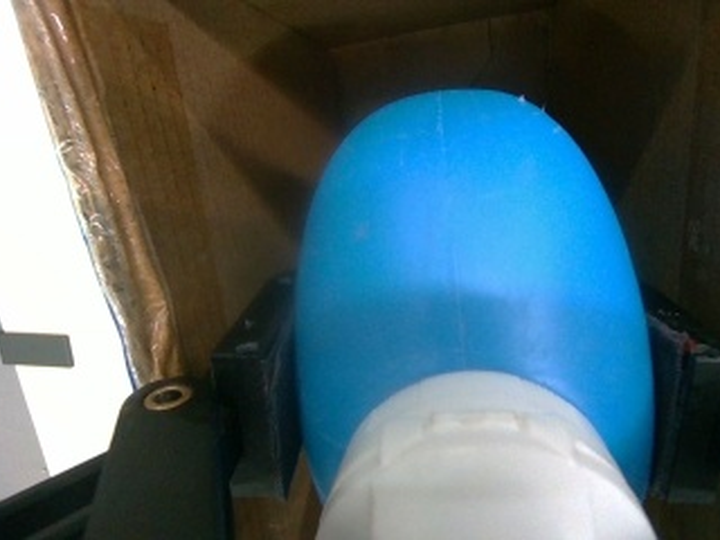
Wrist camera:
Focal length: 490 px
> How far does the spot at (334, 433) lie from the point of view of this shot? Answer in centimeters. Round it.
The spot at (334, 433) sits about 7 cm away.
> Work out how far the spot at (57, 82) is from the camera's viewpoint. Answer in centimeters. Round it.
Roughly 7 cm.
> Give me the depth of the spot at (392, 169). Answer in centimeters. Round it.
Estimated at 7 cm.
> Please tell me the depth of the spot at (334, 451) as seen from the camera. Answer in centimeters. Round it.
Roughly 7 cm from the viewpoint.
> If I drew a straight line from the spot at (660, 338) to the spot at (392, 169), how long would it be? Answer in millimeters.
About 50 mm, straight-line.
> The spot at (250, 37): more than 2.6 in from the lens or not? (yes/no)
yes
